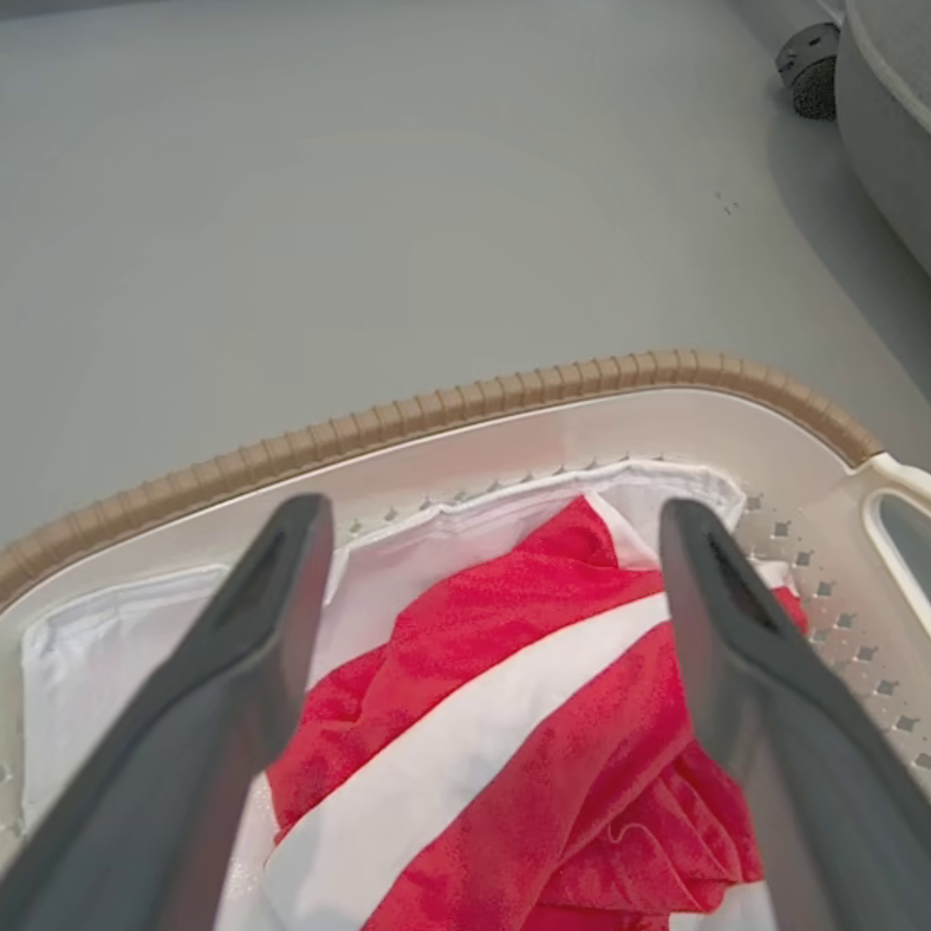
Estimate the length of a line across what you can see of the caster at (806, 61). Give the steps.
Actual size ≈ 5.7 cm
Edges: (803, 116), (809, 27)
Size in the image = √((809 - 803)² + (116 - 27)²) = 89 px
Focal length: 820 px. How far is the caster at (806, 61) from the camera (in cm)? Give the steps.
Distance = focal length × actual size / size in the image = 820 × 5.7 / 89 = 52.5 cm
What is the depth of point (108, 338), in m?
0.400
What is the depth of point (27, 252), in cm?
41.5
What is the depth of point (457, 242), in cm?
46.3
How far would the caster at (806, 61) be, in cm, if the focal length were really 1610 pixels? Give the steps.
Distance = focal length × actual size / size in the image = 1610 × 5.7 / 89 = 103.1 cm
